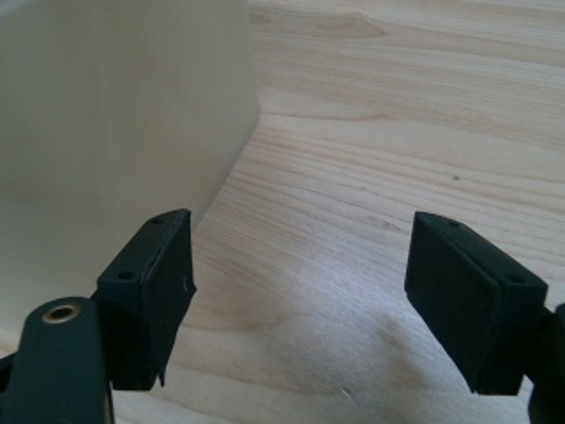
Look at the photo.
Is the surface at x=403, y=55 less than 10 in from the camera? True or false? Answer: true
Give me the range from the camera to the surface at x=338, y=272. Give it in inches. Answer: 5.2 in
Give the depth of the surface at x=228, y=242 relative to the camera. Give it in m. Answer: 0.143 m
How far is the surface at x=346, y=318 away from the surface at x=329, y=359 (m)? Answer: 0.014 m
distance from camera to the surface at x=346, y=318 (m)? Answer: 0.124 m
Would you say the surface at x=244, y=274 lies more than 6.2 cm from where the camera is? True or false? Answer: true
